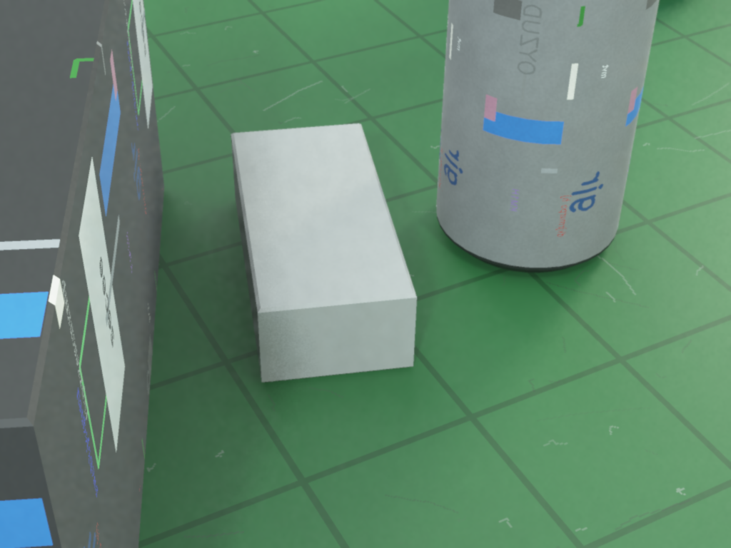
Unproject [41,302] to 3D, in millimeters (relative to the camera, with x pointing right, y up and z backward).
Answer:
(-46, -4, -165)

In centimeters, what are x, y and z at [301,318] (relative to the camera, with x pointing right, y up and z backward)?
(-1.5, -1.1, -27.9)

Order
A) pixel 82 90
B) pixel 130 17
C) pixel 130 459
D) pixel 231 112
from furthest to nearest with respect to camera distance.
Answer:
pixel 231 112, pixel 130 17, pixel 130 459, pixel 82 90

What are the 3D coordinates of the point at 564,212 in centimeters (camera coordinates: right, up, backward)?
(5.3, 1.6, -31.0)

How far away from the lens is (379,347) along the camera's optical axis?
0.289m

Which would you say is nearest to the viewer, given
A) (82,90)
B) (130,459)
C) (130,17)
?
(82,90)

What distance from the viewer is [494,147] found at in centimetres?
30.2

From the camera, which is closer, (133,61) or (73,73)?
(73,73)

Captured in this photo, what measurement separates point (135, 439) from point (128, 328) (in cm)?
2.5

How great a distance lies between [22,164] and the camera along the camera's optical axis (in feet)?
0.635

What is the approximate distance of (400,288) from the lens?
0.282m

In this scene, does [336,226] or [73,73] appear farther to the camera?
[336,226]

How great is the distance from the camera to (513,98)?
291 millimetres

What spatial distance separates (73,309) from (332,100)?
0.233 m

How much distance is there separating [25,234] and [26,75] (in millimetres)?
51

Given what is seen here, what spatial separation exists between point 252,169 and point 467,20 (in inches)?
2.92

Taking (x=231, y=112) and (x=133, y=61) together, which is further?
(x=231, y=112)

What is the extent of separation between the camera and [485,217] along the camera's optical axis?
31.6cm

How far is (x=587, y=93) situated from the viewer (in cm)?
28.8

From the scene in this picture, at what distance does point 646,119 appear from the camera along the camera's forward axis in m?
0.395

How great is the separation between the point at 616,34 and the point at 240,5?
0.216 meters

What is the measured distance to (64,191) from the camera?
187 mm

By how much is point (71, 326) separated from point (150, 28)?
286 millimetres
